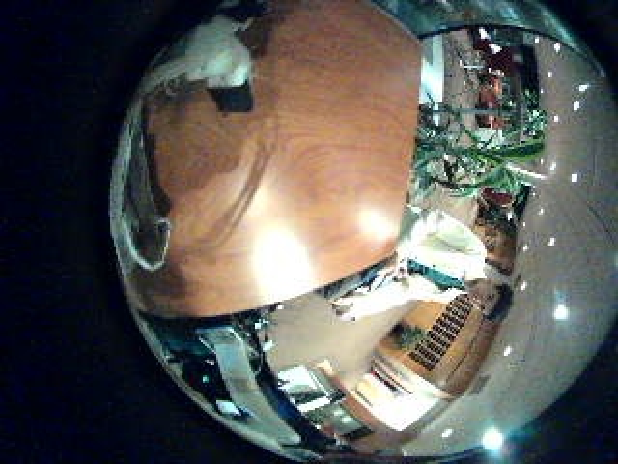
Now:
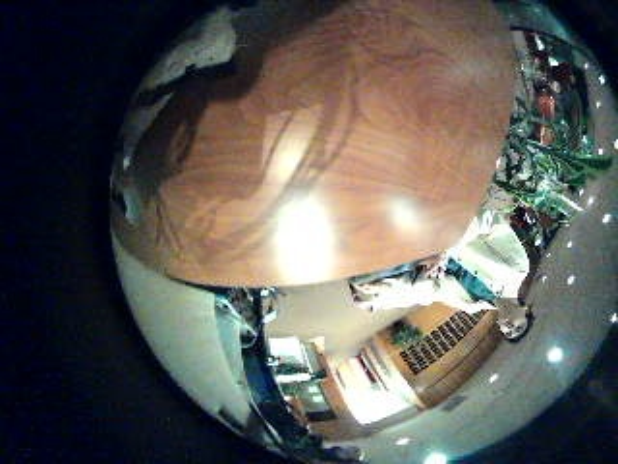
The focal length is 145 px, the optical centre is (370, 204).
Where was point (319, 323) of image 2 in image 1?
[319, 347]
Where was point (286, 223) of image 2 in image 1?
[257, 269]
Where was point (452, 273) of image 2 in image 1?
[417, 271]
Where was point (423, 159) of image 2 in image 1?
[323, 216]
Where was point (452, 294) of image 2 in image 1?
[421, 290]
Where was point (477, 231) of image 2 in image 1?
[425, 230]
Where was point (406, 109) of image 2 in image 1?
[300, 197]
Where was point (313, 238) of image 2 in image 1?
[273, 273]
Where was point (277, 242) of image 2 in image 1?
[255, 279]
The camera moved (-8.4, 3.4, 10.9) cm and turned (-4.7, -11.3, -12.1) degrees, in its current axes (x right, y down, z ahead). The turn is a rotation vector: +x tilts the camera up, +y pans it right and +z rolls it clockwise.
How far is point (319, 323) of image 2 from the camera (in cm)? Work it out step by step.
Match in image 1: (319, 347)
Lens distortion: too large to triangulate
Depth ~ 169.9 cm
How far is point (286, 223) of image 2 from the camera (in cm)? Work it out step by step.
Match in image 1: (257, 269)
Lens distortion: too large to triangulate
Depth ~ 10.3 cm
